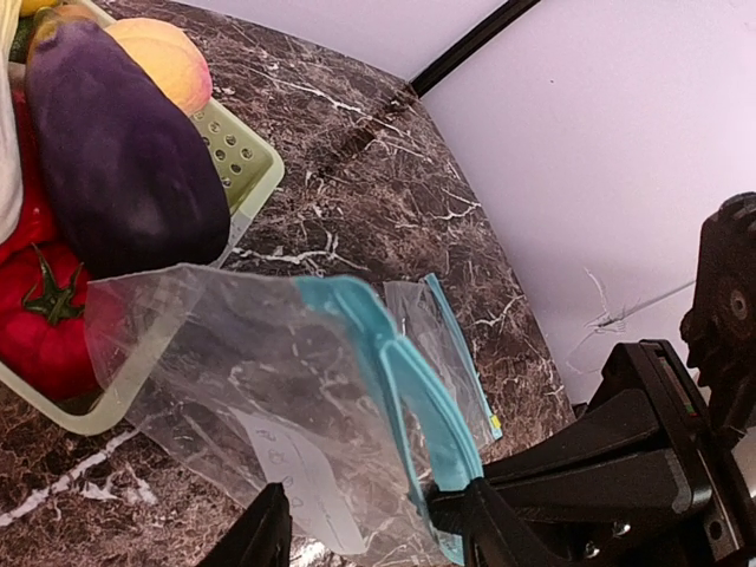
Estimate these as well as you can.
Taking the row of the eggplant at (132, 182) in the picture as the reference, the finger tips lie below it.
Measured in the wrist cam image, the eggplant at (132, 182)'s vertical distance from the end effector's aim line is 7 centimetres up.
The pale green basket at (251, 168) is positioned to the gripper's left.
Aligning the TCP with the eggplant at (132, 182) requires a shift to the left.
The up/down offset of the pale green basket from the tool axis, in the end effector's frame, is 5 centimetres up.
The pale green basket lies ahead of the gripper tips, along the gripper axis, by 21 centimetres.
